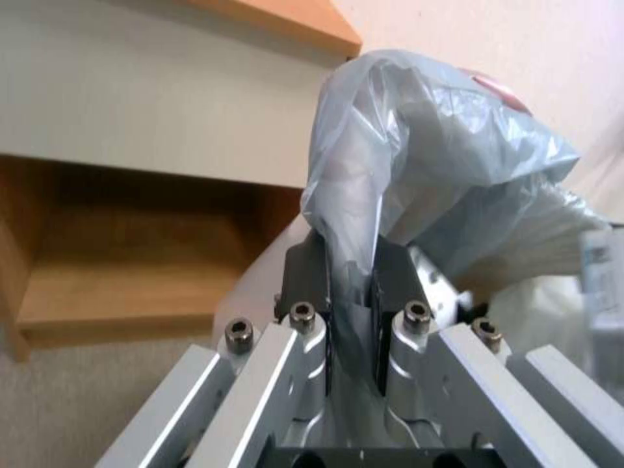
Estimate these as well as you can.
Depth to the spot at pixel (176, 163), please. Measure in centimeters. 36.3 cm.
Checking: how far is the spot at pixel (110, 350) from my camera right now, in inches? 19.9 in.
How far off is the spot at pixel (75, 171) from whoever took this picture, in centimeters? 61.1 cm.
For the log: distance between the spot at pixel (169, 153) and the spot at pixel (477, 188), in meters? 0.316 m.
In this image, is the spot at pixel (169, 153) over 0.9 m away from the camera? No.
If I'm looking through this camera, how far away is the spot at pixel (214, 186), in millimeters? 729 mm.
